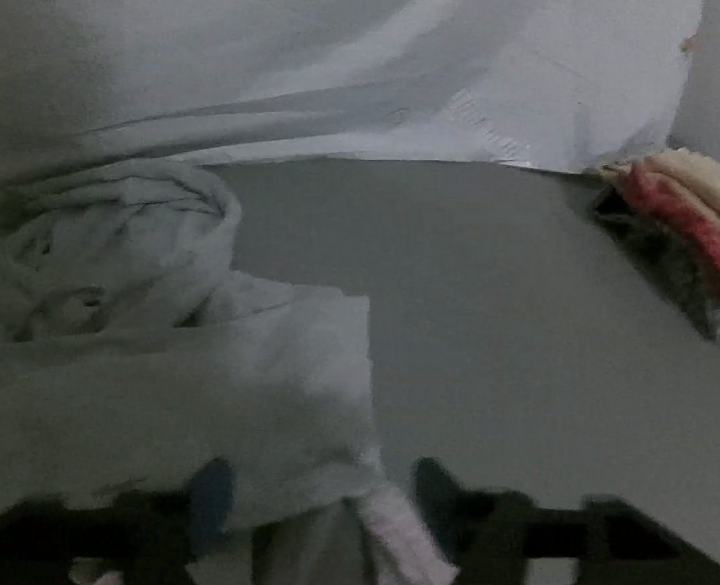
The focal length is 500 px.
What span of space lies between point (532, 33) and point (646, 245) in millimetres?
262

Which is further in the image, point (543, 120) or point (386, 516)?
point (543, 120)

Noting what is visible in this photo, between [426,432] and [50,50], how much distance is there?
423mm

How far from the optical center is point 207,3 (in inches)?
14.25

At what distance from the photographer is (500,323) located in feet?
1.130

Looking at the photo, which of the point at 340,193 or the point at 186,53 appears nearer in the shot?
the point at 186,53

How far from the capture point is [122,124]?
40.5cm

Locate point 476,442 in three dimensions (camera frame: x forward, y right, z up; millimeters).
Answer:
(259, 65, -80)

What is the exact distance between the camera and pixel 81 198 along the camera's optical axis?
1.362ft

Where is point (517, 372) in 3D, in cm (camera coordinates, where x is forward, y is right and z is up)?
(30.6, 10.1, -5.0)

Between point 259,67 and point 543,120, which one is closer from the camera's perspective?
point 259,67

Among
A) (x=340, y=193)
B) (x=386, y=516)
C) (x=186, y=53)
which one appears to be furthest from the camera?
(x=340, y=193)

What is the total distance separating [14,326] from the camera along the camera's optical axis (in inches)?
11.68

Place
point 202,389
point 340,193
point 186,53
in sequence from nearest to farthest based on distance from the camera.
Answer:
1. point 202,389
2. point 186,53
3. point 340,193

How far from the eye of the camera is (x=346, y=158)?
21.88 inches

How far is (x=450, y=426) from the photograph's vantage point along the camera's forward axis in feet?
0.876

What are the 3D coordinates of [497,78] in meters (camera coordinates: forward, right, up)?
(0.516, 0.157, 0.245)

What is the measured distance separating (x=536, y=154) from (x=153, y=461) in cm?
55.4

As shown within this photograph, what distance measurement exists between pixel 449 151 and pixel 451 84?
0.292 feet

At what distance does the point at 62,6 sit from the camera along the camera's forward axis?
1.033 ft

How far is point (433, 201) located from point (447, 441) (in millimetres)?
290

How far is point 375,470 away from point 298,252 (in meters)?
0.204

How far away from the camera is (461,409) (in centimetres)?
27.6
